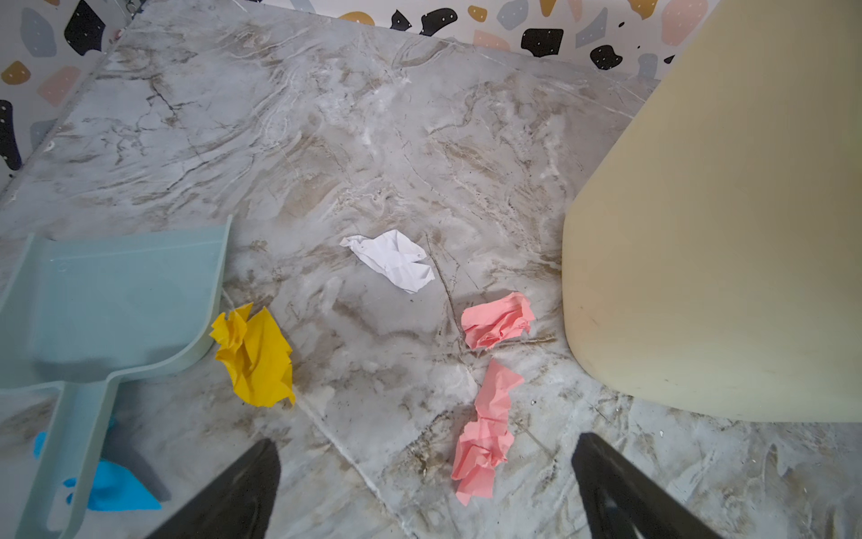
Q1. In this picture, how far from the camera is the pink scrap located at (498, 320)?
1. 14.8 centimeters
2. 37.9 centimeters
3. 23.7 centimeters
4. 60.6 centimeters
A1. 3. 23.7 centimeters

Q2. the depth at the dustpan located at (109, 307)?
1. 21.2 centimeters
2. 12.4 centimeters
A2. 1. 21.2 centimeters

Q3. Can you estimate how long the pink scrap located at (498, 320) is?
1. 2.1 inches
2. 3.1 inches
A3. 1. 2.1 inches

